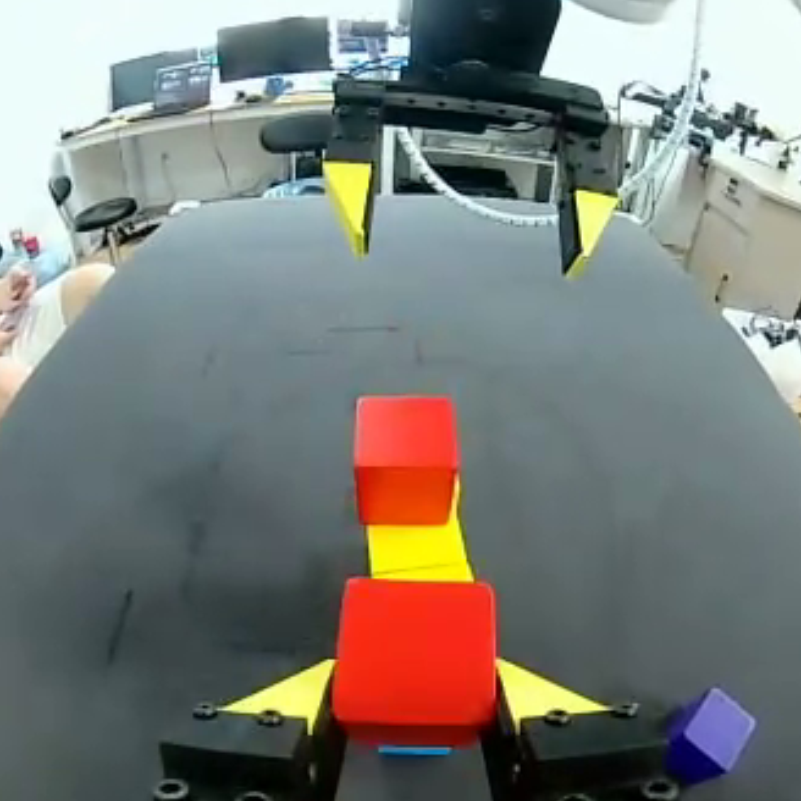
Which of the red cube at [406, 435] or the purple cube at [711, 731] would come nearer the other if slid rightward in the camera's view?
the red cube
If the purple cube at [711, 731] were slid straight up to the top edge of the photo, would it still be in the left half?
no
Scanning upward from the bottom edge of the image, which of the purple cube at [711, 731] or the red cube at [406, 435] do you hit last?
the red cube
